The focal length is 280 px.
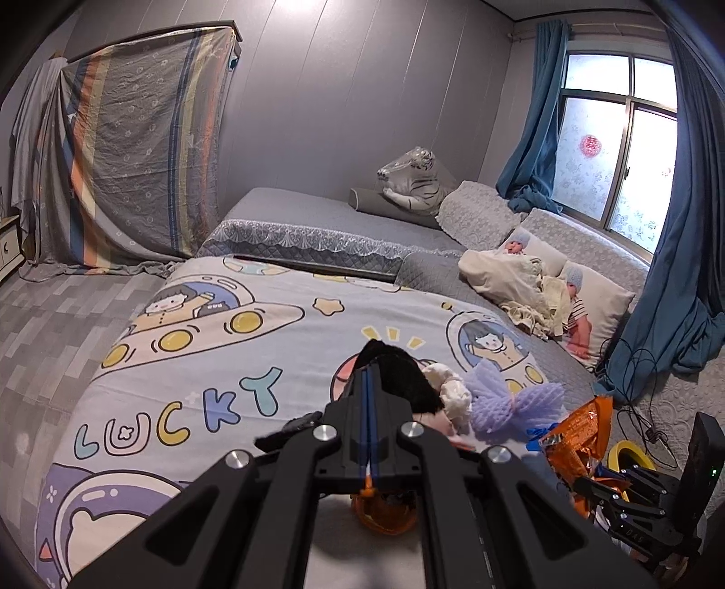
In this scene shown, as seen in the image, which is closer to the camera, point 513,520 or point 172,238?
point 513,520

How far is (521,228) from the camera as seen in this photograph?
1.325 meters

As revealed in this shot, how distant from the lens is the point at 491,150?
207.1 centimetres

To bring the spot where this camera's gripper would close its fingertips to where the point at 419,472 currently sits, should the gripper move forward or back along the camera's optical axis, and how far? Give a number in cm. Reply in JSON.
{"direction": "back", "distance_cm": 6.4}

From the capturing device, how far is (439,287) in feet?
3.591

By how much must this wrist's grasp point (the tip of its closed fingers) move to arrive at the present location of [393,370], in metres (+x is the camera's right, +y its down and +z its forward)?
(0.015, -0.004, 0.006)

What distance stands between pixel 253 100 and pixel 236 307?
198.5 centimetres

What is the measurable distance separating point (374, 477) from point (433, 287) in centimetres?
110.4

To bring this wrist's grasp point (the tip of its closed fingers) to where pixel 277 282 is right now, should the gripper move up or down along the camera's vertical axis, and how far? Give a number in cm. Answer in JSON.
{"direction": "up", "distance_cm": 8.3}

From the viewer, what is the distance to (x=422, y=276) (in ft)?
3.963

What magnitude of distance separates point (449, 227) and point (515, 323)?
4.192 ft

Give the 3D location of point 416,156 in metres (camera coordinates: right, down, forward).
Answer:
(0.386, -1.091, 1.777)

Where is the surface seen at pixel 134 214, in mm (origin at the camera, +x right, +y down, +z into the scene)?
(-1453, -595, 1246)

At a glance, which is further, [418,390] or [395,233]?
[395,233]

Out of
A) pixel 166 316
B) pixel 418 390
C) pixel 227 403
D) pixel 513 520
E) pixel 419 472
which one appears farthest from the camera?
pixel 166 316

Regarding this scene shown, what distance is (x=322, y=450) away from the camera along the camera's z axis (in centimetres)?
7.2

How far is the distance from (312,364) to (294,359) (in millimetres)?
24

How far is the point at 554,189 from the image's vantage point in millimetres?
1609

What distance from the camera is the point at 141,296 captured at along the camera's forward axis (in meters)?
1.189

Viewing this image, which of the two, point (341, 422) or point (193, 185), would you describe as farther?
point (193, 185)

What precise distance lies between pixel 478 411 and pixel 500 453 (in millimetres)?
274

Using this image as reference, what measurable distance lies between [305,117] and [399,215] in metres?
1.055

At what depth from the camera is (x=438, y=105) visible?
1.828 m

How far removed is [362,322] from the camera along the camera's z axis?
0.449m

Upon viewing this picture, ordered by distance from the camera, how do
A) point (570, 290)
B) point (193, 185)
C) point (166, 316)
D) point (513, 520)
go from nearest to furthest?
point (513, 520) < point (166, 316) < point (570, 290) < point (193, 185)

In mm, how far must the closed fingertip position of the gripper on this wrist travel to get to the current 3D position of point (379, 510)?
140

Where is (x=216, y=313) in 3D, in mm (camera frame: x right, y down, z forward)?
(-216, 8, 372)
